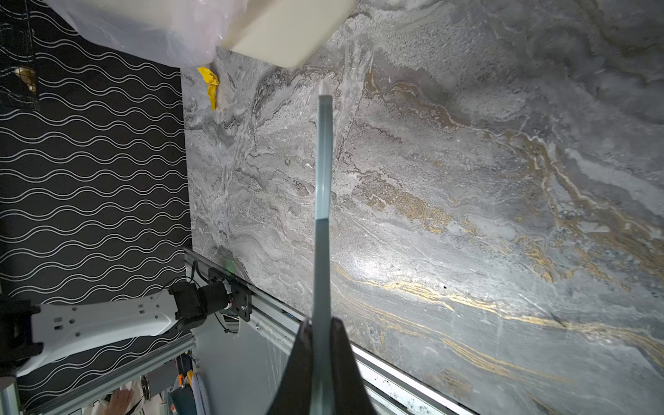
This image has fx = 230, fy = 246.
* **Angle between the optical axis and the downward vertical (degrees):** 39°
